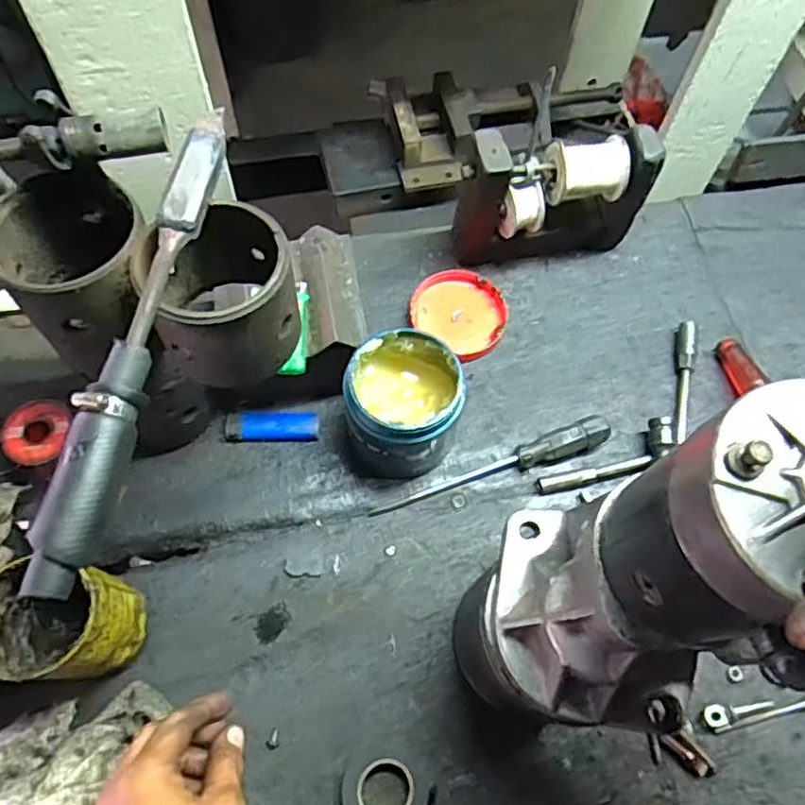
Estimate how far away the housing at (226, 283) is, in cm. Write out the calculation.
Opposite edges: (215, 202), (215, 388)
Physical span parallel to the image plane ≈ 11.4 cm
Apparent span = 388 - 202 = 186 px
Focal length ≈ 660 px
Depth = focal length * physical span / apparent span = 660 * 11.4 / 186 = 40.5 cm
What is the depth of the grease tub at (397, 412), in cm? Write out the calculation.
Opposite edges: (407, 327), (406, 479)
Physical span parallel to the image plane ≈ 12.2 cm
Apparent span = sqrt((407 - 406)^2 + (479 - 327)^2) = 152 px
Depth = focal length * physical span / apparent span = 660 * 12.2 / 152 = 53.0 cm
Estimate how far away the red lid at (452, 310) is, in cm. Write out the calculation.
Opposite edges: (420, 283), (500, 339)
Physical span parallel to the image plane ≈ 9.3 cm
Apparent span = sqrt((500 - 420)^2 + (339 - 283)^2) = 98 px
Depth = focal length * physical span / apparent span = 660 * 9.3 / 98 = 62.6 cm
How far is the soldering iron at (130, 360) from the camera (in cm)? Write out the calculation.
Opposite edges: (201, 119), (47, 598)
Physical span parallel to the image plane ≈ 26.1 cm
Apparent span = sqrt((201 - 47)^2 + (598 - 119)^2) = 503 px
Depth = focal length * physical span / apparent span = 660 * 26.1 / 503 = 34.2 cm
